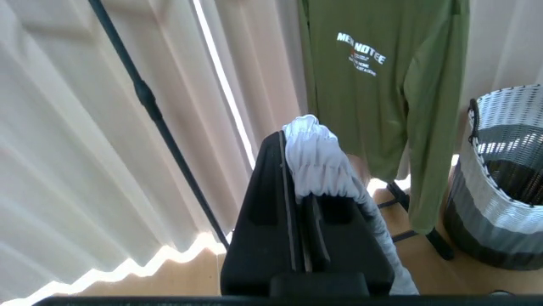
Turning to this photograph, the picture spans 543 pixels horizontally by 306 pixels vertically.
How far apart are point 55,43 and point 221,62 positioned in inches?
16.21

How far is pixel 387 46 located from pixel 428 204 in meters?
0.422

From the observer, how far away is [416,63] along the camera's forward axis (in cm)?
55.5

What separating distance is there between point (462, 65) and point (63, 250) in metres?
1.498

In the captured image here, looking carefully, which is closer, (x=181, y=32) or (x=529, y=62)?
(x=181, y=32)

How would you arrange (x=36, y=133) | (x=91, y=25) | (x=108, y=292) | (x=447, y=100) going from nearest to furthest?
1. (x=447, y=100)
2. (x=91, y=25)
3. (x=36, y=133)
4. (x=108, y=292)

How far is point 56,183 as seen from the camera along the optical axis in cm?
95.3

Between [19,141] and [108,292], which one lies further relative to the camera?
[108,292]

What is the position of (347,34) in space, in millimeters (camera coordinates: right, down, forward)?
(198, -295, 686)

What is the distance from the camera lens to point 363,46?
0.667 meters

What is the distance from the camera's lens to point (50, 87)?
2.506ft

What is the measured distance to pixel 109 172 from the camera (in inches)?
38.45

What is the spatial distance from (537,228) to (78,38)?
4.105 ft

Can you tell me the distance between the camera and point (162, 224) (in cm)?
115.3

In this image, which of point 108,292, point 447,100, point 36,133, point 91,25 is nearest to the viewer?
point 447,100

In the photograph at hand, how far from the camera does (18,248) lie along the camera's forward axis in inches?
43.42

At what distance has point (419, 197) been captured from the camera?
2.459 feet

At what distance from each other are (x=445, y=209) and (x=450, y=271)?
21.7cm

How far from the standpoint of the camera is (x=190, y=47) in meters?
0.774

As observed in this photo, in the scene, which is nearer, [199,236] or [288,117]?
[288,117]

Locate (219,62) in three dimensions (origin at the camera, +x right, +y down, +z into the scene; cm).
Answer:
(-14.0, -26.4, 80.5)

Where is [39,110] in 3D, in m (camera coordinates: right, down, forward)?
(-0.654, -0.125, 0.794)

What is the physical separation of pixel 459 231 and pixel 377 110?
1.848 ft
